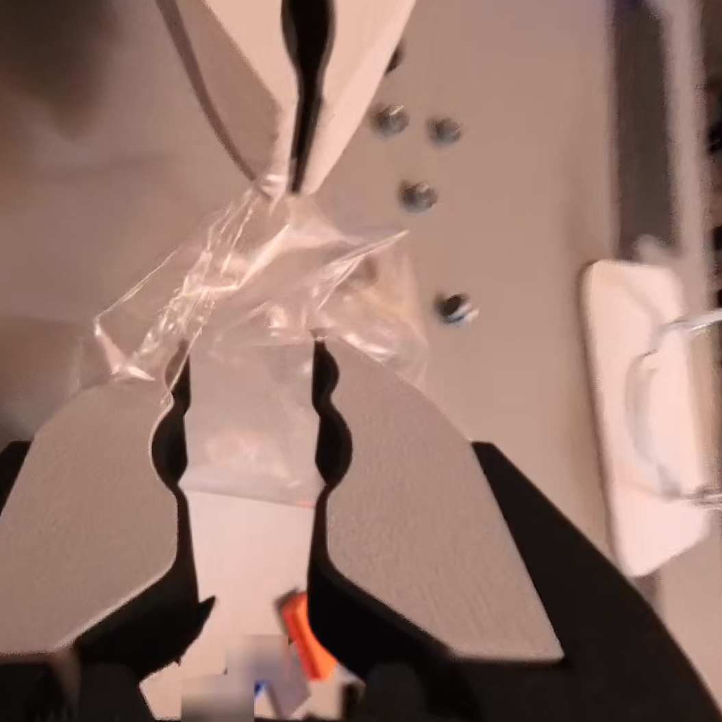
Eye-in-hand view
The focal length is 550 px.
For the log: distance between the point at <194, 479> and the point at <97, 286>?
[A] 3.5 cm
[B] 7.5 cm
-> [B] 7.5 cm
Is distance camera to the point at <97, 286> smaller than 40 cm?
[A] Yes
[B] No
-> [A] Yes
how far is the point at <658, 51> from the point at <63, 159> in real life
[A] 171.1 cm
[B] 63.4 cm
[C] 104.1 cm
-> [B] 63.4 cm
How far is the point at <184, 95> from the point at <57, 629>?
[A] 21.2 cm
[B] 4.0 cm
[C] 7.0 cm
[D] 12.2 cm
-> [A] 21.2 cm
Which of these is closer to the viewer: the point at <658, 51> or the point at <184, 95>?
[A] the point at <658, 51>
[B] the point at <184, 95>
-> [B] the point at <184, 95>
i need the depth for the point at <57, 629>
[A] 10.6 cm
[B] 5.8 cm
[C] 19.5 cm
-> [B] 5.8 cm
